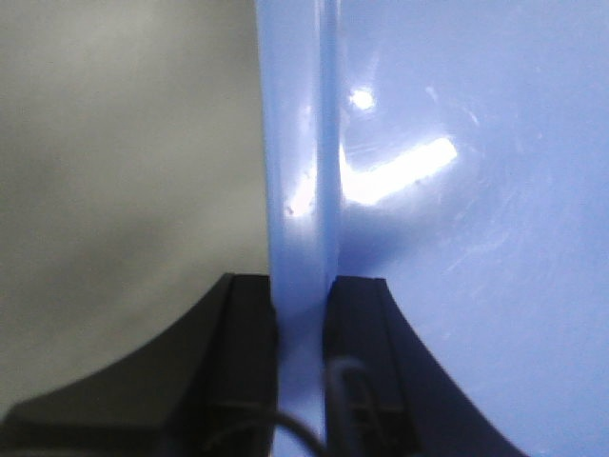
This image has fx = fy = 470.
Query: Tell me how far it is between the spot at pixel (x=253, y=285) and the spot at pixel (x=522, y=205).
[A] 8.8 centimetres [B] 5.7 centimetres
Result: A
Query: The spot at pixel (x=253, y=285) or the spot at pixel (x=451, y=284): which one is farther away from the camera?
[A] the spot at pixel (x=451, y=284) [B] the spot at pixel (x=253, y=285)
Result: A
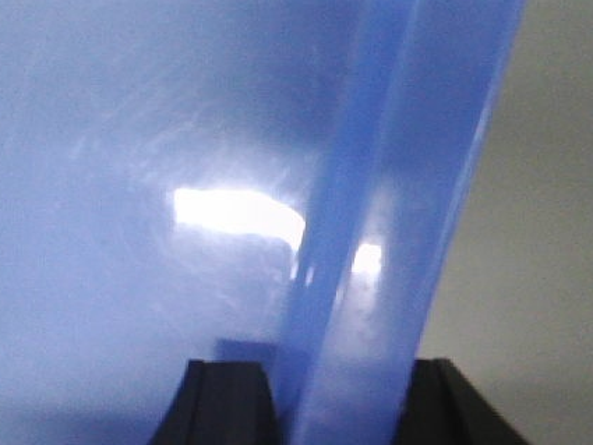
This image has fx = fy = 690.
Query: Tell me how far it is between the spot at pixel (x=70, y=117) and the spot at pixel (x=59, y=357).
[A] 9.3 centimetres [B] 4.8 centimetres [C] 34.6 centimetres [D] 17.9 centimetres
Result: B
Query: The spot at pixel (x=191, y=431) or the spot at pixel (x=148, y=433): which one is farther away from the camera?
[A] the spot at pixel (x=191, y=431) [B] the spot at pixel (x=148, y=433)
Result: B
